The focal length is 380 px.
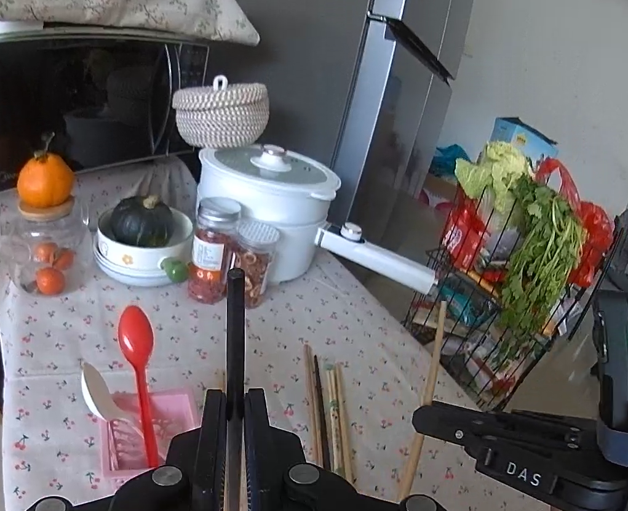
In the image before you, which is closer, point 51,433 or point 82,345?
point 51,433

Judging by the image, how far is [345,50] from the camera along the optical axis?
0.743m

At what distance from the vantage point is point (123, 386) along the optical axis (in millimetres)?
366

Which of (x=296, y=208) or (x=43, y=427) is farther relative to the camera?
(x=296, y=208)

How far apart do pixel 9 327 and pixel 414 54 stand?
1.005 m

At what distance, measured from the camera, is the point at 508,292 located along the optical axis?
1.706 feet

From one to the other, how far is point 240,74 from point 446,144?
7.756 ft

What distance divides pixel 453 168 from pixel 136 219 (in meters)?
2.647

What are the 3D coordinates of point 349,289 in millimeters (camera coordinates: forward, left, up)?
(701, -66, -61)

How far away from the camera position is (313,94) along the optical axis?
81.2 centimetres

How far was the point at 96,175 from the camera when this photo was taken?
634mm

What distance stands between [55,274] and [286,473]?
1.706ft

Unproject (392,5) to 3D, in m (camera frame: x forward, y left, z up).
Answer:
(0.656, -0.191, 0.523)

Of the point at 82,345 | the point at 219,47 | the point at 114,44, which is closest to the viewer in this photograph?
the point at 82,345

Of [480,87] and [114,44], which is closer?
[114,44]

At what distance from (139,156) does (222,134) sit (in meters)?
0.201

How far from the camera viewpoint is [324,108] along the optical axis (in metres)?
0.811

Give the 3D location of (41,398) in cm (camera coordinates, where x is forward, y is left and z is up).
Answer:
(30.7, 29.0, -15.0)

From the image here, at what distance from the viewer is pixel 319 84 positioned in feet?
2.611

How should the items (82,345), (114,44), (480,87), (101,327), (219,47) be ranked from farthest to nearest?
(480,87), (219,47), (114,44), (101,327), (82,345)

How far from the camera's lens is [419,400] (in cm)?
49.5

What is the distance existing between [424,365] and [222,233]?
1.204 feet

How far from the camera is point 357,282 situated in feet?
2.408
